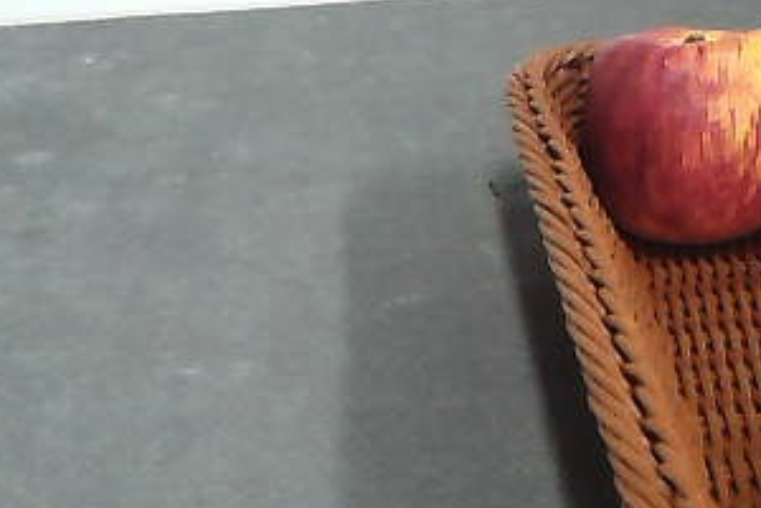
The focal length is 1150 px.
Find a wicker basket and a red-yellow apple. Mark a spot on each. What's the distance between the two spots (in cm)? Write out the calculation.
Wicker basket: at (752, 367), depth ≈ 33.6 cm
Red-yellow apple: at (693, 113), depth ≈ 35.8 cm
Gap in the image plane ≈ 7.9 cm
Depth gap = 35.8 - 33.6 = 2.2 cm
Distance = sqrt(gap in the image plane^2 + depth gap^2) = sqrt(7.9^2 + 2.2^2) = 8.2 cm
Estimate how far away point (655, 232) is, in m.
0.381
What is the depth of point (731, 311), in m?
0.361
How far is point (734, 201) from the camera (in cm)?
36.5
